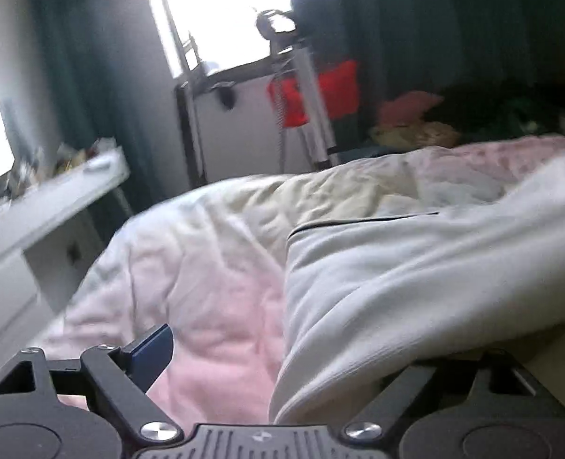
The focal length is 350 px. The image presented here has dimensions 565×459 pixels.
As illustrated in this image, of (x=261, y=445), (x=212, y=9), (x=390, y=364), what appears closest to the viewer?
(x=261, y=445)

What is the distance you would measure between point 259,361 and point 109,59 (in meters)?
1.875

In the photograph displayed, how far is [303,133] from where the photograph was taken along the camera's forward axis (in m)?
1.161

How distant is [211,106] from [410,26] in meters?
1.047

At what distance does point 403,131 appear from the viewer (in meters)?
1.213

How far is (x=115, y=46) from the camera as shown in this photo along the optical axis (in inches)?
59.77

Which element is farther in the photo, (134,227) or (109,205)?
(109,205)

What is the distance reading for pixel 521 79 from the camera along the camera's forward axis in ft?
3.993

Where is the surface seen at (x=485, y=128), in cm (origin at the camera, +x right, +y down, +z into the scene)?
(70.9, -35.3, 103.2)

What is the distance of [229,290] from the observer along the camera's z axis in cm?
35.7

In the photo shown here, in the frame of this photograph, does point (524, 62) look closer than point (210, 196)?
No

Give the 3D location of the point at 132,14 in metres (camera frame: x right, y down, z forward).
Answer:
(-0.776, -1.149, 1.470)

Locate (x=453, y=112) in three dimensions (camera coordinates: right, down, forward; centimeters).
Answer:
(63.4, -43.4, 113.6)

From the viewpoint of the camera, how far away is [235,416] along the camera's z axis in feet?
0.700

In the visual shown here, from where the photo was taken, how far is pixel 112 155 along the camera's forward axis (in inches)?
63.40

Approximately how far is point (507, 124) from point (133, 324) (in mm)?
1242

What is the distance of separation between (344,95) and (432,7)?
0.659 metres

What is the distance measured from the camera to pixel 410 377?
8.0cm

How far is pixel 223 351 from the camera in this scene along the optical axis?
27.6cm

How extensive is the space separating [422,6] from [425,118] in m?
0.538

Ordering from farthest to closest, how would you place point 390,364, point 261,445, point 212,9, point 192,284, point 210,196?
point 212,9 > point 210,196 > point 192,284 > point 390,364 > point 261,445

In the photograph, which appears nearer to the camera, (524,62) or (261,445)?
(261,445)

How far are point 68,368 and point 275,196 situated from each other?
0.477m
